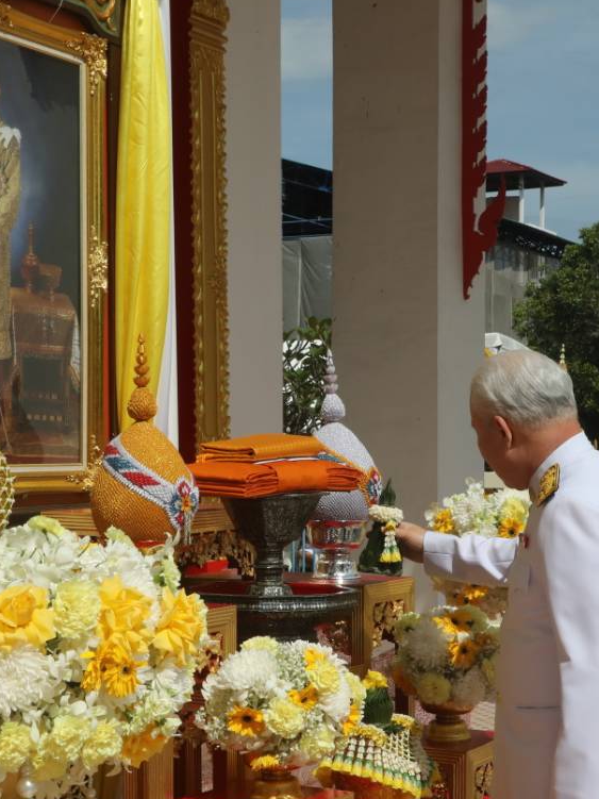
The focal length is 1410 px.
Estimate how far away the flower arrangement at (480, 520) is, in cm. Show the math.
Opposite edges: (481, 483), (482, 611)
Real size ≈ 34.0 cm
Size in the image = √((482 − 481)² + (611 − 483)²) = 128 px
Distance from the camera = focal length × real size ÷ size in the image = 1410 × 34.0 ÷ 128 = 374.5 cm
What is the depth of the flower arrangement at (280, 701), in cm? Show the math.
Opposite edges: (195, 714), (361, 714)
Real size ≈ 33.1 cm
Size in the image = 361 − 195 = 166 px
Distance from the camera = focal length × real size ÷ size in the image = 1410 × 33.1 ÷ 166 = 281.2 cm
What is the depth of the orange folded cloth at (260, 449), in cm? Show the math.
Opposite edges: (197, 455), (323, 444)
Real size ≈ 28.7 cm
Size in the image = √((323 − 197)² + (455 − 444)²) = 126 px
Distance from the camera = focal length × real size ÷ size in the image = 1410 × 28.7 ÷ 126 = 321.2 cm
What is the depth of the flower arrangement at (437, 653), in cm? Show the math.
Opposite edges: (390, 665), (495, 664)
Real size ≈ 25.8 cm
Size in the image = √((495 − 390)² + (665 − 664)²) = 105 px
Distance from the camera = focal length × real size ÷ size in the image = 1410 × 25.8 ÷ 105 = 346.5 cm
